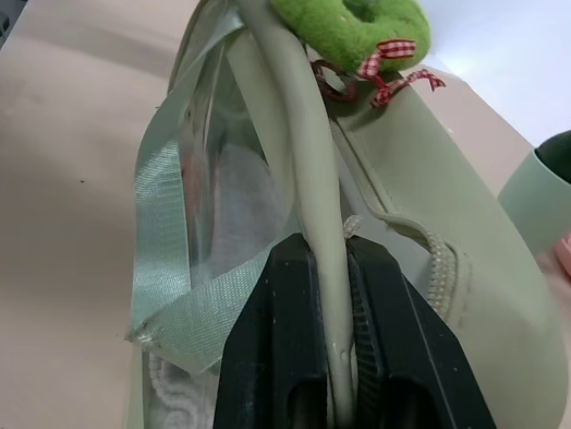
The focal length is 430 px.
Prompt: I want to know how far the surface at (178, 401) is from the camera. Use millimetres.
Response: Approximately 198 mm.

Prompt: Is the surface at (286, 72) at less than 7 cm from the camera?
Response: Nope.

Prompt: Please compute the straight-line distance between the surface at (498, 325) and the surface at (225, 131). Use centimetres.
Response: Approximately 13.1 cm.

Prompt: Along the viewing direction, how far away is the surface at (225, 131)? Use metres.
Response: Approximately 0.184 m.

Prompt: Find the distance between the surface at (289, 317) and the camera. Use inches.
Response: Approximately 2.6 in.

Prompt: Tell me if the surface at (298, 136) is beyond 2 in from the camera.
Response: Yep.

